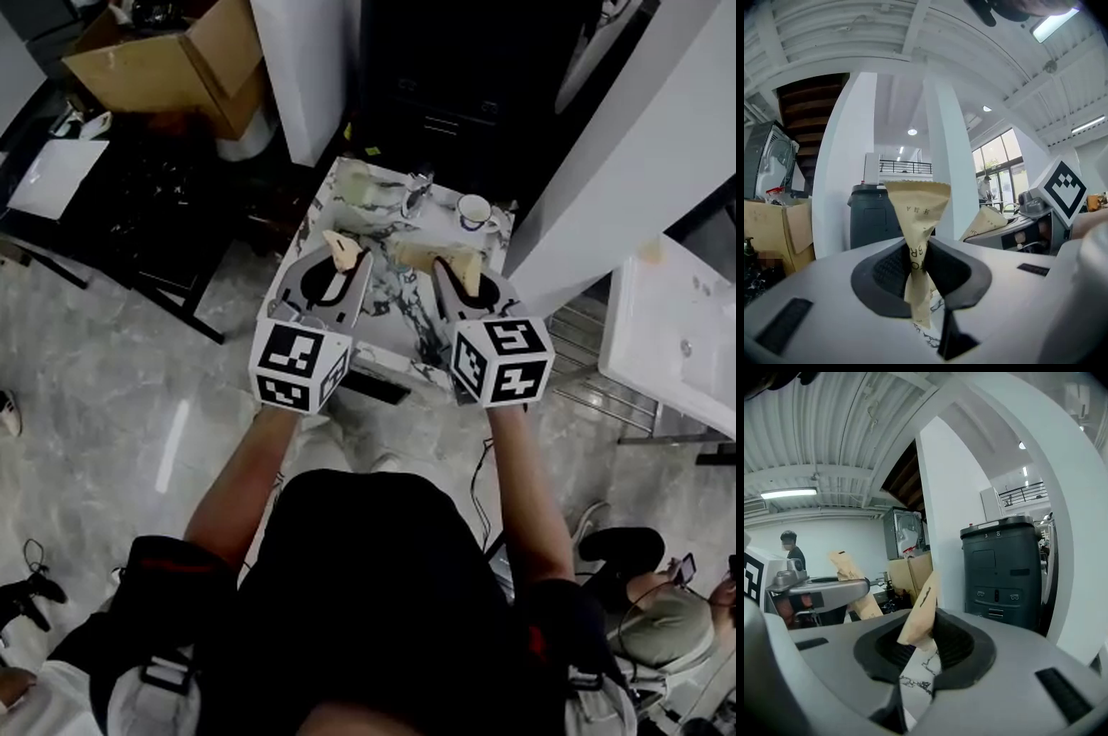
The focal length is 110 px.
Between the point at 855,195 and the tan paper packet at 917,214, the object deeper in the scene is the point at 855,195.
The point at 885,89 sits 3.18 m from the camera.
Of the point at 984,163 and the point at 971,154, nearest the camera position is the point at 971,154.
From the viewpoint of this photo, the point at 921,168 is 6.73 m away.
